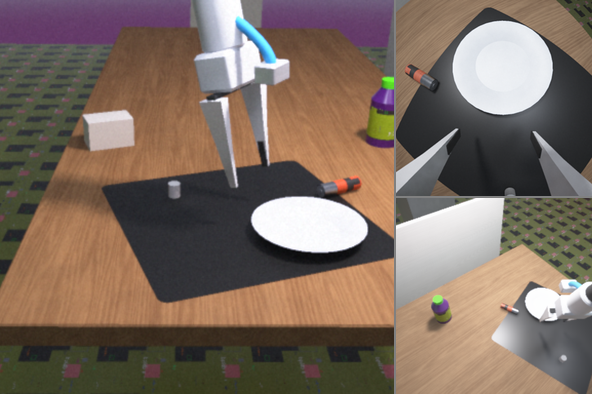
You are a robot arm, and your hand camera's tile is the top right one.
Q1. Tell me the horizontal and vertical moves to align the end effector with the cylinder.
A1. 0.8 inches right and 4.5 inches down

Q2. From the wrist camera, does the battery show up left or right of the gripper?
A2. left

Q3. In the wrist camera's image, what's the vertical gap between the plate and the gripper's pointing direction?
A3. 3.0 inches up

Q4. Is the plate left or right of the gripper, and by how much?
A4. 0.4 inches right

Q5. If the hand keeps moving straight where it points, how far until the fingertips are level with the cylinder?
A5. 0.3 inches

